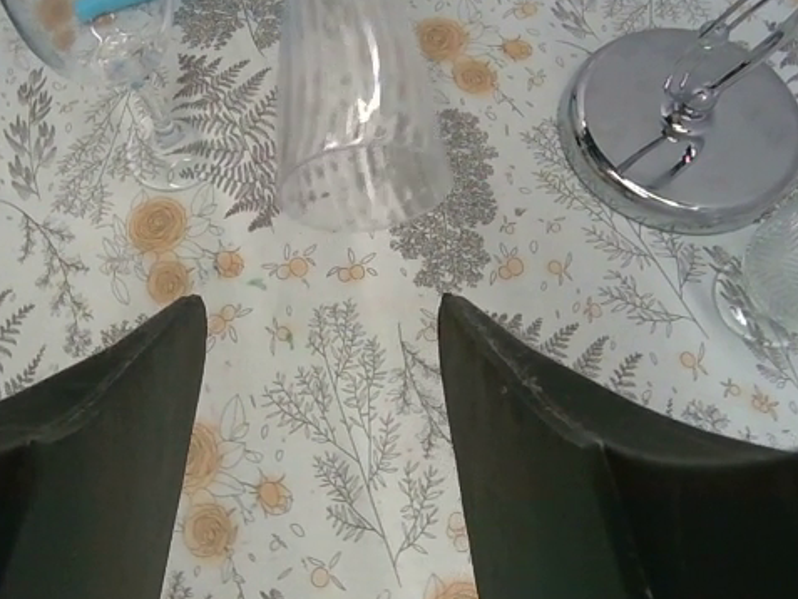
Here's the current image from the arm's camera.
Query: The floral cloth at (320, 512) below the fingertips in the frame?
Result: yes
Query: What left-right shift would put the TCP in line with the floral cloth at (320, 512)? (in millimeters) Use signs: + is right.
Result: -2
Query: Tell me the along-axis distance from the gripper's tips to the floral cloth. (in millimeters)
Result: 27
